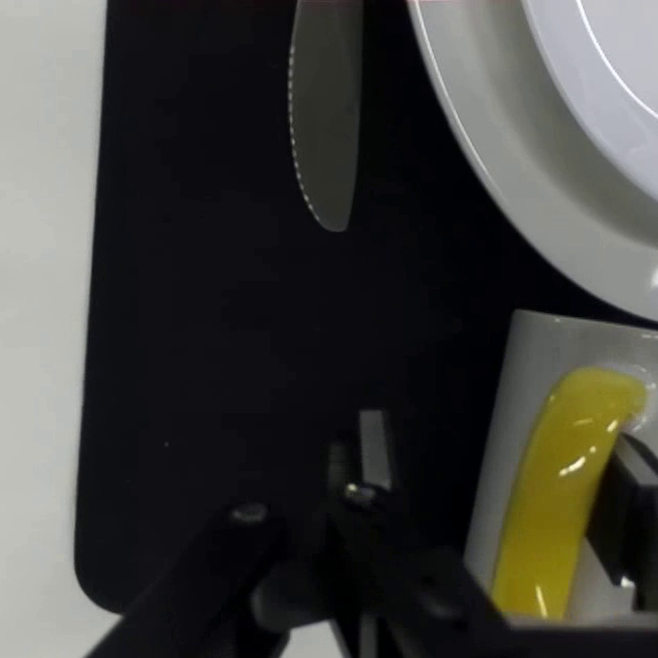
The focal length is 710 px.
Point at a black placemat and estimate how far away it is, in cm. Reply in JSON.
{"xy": [229, 310], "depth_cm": 19.8}
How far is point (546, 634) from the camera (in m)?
0.087
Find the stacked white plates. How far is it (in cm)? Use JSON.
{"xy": [590, 196], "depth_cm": 20.7}
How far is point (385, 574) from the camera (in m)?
0.096
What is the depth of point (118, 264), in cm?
18.6
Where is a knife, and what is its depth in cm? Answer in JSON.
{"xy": [325, 124], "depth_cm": 19.9}
